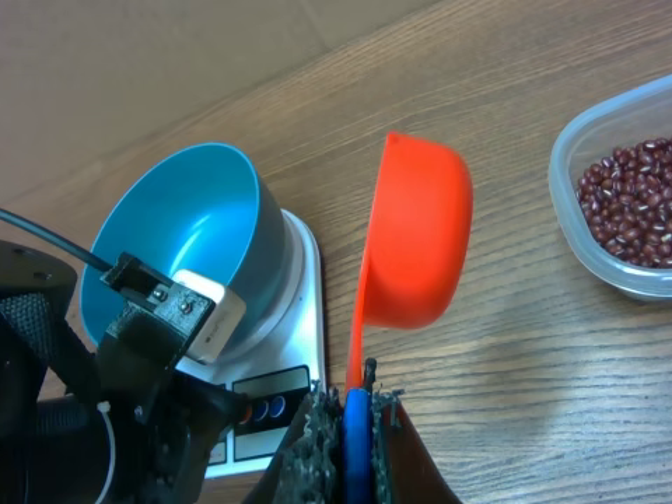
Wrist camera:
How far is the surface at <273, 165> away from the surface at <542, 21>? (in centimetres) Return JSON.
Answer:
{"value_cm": 28.8}
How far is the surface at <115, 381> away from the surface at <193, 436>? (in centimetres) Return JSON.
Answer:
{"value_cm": 5.0}
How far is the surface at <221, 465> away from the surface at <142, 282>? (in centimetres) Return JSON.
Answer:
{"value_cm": 16.0}
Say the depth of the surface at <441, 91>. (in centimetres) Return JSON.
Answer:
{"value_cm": 41.2}
